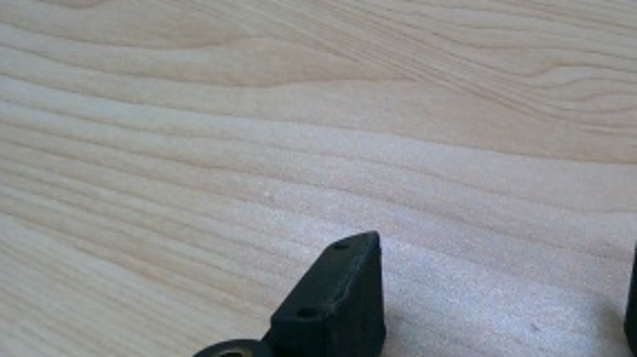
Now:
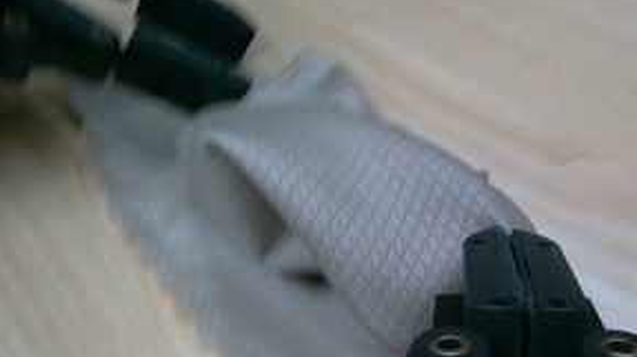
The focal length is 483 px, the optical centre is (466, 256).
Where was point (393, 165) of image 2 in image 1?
out of view
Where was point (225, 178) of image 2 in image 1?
out of view
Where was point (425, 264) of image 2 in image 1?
out of view
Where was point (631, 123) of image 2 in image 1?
out of view
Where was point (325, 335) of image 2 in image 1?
out of view
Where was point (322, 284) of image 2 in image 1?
out of view
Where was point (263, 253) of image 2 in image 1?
out of view
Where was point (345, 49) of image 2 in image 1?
out of view
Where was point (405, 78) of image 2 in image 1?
out of view
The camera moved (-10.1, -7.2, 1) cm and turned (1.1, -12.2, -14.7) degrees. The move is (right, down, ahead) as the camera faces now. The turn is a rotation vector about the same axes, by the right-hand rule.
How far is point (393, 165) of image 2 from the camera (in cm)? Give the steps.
In image 1: out of view, so can't triangulate
Depth by eye ~ 11.6 cm
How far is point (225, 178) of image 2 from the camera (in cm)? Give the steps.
In image 1: out of view, so can't triangulate
Depth by eye ~ 14.3 cm
